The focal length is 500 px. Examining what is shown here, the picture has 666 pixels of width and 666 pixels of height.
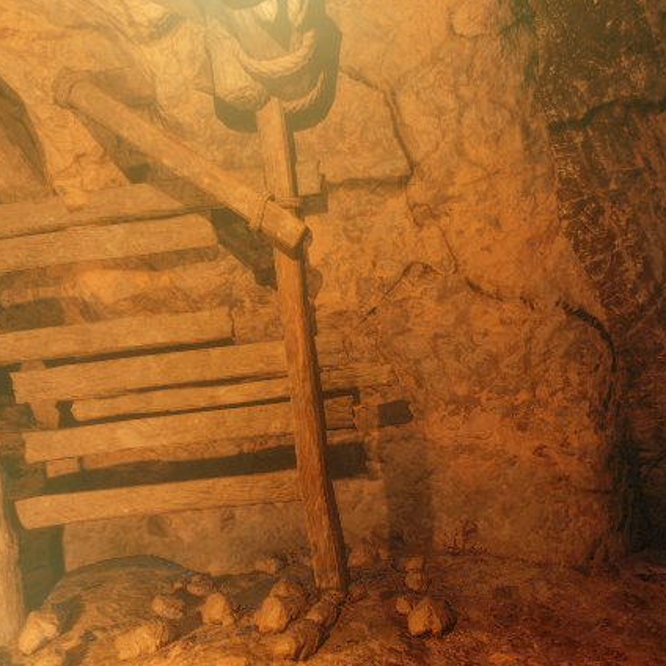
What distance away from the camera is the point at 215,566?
15.1 feet

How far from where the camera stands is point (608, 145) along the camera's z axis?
149 inches

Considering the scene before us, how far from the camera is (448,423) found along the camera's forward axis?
13.7ft

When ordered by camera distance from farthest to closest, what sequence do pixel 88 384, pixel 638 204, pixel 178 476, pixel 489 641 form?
pixel 178 476 > pixel 88 384 > pixel 638 204 > pixel 489 641

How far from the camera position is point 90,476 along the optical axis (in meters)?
4.76

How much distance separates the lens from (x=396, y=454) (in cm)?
432

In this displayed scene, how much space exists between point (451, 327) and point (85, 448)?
10.2ft

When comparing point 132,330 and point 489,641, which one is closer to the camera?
point 489,641

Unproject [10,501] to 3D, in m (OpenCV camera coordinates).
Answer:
(-2.60, 1.39, 4.18)

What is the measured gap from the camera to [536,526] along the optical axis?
3.65 meters

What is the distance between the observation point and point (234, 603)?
12.4ft

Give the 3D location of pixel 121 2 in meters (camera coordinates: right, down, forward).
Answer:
(-1.23, -1.94, 3.29)

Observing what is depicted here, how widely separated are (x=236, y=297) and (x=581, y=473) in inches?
122

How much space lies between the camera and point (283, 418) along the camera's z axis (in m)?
3.92

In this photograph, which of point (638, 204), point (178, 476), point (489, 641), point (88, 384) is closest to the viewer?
point (489, 641)

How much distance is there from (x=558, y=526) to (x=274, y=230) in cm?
300

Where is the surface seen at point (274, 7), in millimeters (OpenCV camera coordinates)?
(-268, -1547, 2599)

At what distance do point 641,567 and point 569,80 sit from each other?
11.8 feet

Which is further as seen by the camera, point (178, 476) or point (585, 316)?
point (178, 476)

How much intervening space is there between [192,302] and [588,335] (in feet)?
10.5

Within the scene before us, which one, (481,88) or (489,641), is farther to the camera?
(481,88)

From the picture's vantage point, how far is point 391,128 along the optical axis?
4.05 m

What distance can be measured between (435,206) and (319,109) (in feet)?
3.71
